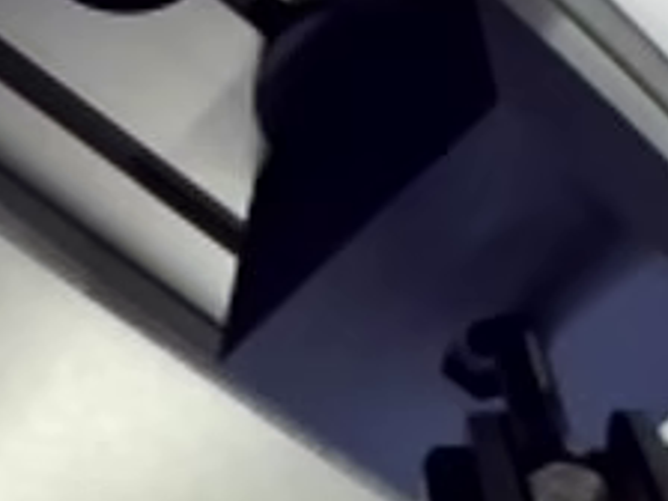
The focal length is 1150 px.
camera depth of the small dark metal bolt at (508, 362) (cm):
20.2
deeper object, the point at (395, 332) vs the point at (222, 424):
point at (222, 424)
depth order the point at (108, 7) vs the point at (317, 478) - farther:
point at (317, 478)
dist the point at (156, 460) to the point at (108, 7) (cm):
13.0
